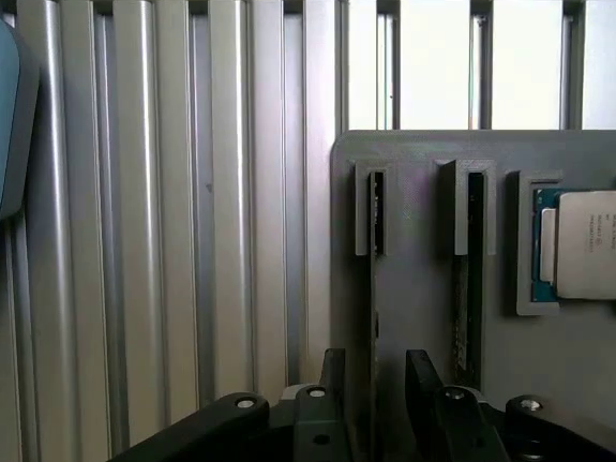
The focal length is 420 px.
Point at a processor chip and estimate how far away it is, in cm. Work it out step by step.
Location: (603, 225)
Endpoints: (602, 298), (606, 191)
Span in pixels = √((606 - 602)² + (298 - 191)²) = 107 px
Physical span ≈ 4.2 cm
Depth = focal length × physical span / span in pixels = 420 × 4.2 / 107 = 16.5 cm
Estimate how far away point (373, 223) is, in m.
0.15
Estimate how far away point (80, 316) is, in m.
0.19
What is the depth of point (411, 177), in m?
0.18
